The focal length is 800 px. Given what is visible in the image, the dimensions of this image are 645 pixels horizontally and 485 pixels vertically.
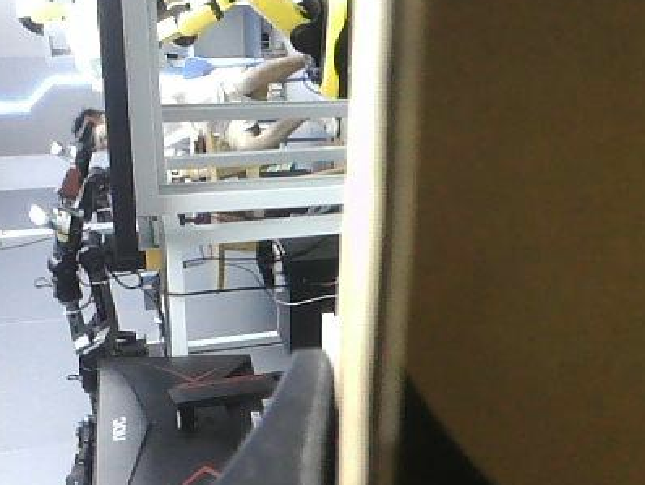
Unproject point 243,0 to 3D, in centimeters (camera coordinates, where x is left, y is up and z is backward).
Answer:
(33.8, 104.1, -340.5)

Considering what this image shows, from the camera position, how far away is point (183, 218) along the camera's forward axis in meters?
1.906

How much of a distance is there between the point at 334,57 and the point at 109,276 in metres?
1.737

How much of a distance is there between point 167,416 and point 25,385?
2.270m

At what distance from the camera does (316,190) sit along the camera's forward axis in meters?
1.832

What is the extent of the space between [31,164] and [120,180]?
400.1cm

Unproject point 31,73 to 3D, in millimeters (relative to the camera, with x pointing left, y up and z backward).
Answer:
(1892, 1102, -5227)

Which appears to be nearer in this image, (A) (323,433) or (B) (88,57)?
(A) (323,433)

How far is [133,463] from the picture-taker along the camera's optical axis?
64.93 inches

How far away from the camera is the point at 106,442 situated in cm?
171.1

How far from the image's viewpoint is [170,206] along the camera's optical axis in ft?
5.797

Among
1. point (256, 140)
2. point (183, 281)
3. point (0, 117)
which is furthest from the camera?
point (0, 117)

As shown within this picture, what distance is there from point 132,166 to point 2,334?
271.3 centimetres

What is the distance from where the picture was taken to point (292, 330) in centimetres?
226.1

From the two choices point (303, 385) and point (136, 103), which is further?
point (136, 103)

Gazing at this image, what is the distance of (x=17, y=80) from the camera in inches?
205.84

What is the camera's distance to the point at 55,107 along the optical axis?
5388 mm

